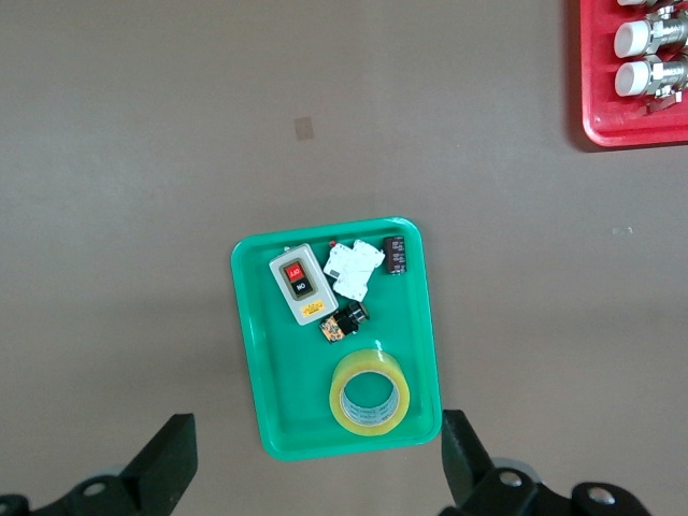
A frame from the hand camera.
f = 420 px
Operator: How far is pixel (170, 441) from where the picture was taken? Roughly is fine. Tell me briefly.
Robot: Pixel (170, 441) sits about 5 in away.
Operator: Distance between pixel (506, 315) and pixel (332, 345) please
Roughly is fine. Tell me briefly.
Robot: The distance is about 10 in.
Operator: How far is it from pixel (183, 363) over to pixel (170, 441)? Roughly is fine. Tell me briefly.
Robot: About 21 in.
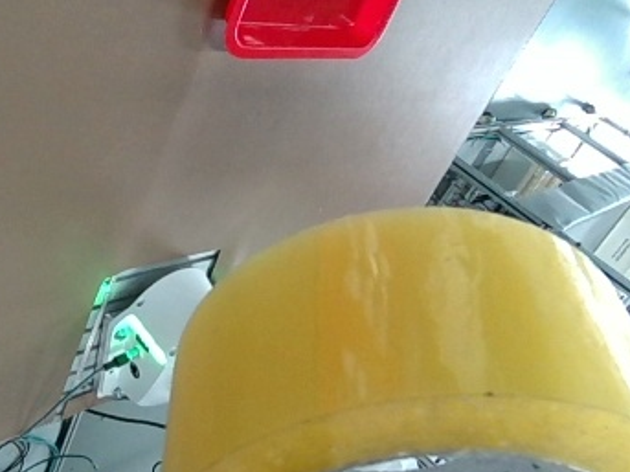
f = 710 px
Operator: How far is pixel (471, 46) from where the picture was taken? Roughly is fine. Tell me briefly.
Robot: Pixel (471, 46) sits about 46 in away.
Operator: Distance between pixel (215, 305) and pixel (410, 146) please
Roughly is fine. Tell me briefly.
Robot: The distance is about 45 in.
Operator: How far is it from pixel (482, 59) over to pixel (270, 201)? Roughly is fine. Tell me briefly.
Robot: About 19 in.
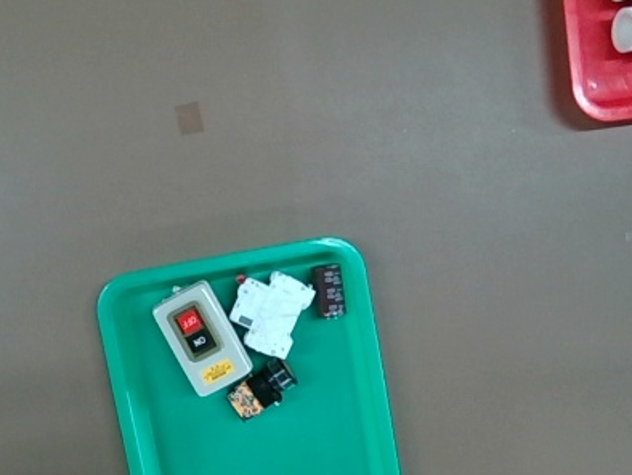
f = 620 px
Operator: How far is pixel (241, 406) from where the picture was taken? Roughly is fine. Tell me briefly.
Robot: Pixel (241, 406) sits about 23 in away.
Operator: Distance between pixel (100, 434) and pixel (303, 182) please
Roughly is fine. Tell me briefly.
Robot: The distance is about 13 in.
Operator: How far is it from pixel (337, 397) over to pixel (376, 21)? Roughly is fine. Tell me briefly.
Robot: About 15 in.
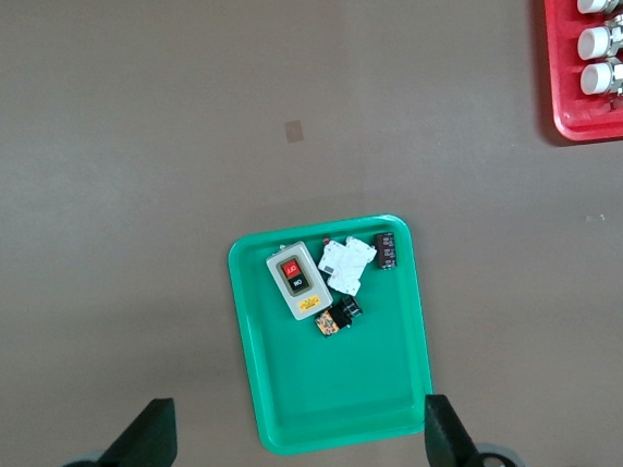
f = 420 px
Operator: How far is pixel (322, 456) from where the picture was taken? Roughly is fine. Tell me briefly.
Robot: Pixel (322, 456) sits about 25 in away.
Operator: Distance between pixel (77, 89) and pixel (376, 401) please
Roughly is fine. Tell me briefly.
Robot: The distance is about 25 in.
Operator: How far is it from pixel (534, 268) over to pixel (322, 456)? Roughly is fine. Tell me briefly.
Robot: About 17 in.
